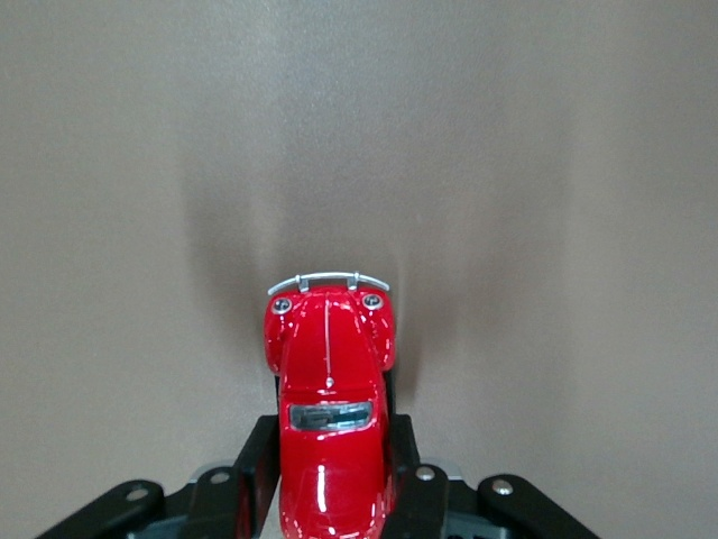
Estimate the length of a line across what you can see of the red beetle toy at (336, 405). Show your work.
Physical size ≈ 3.6 cm
Endpoints: (278, 405), (389, 405)
Size in pixels = 389 - 278 = 111 px
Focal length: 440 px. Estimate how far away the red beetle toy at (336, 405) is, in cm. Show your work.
Depth = focal length · physical size / size in pixels = 440 · 3.6 / 111 = 14.3 cm
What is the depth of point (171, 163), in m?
0.151
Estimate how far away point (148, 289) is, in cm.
15.8
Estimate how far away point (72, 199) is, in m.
0.152
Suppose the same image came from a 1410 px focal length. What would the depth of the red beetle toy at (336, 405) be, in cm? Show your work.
Depth = focal length · physical size / size in pixels = 1410 · 3.6 / 111 = 45.7 cm
